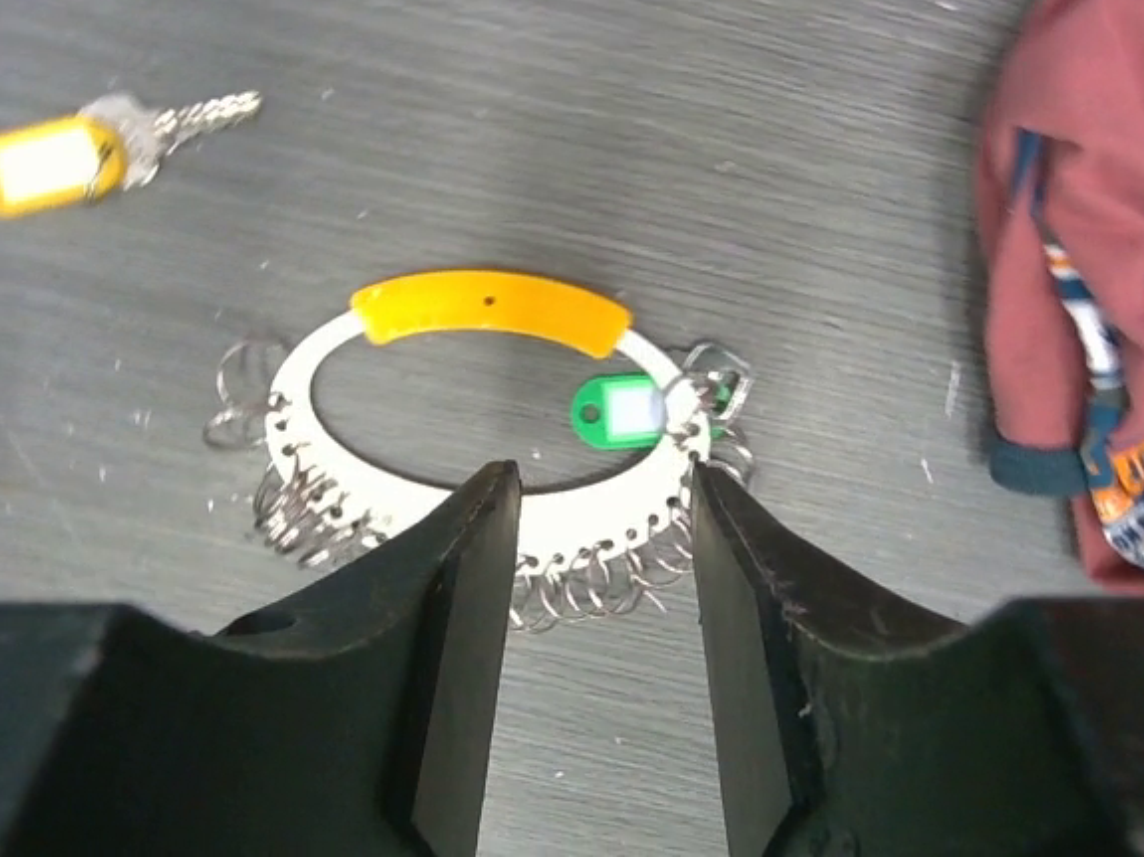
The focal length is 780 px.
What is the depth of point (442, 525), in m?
0.109
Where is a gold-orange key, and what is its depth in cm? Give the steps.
Pixel: (104, 150)
Edges: (105, 96), (133, 185)
Size in pixels = √((133 - 105)² + (185 - 96)²) = 93 px
Real size ≈ 2.6 cm
Depth = focal length · real size / size in pixels = 780 · 2.6 / 93 = 21.8 cm
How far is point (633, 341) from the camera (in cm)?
23.3
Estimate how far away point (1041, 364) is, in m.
0.214
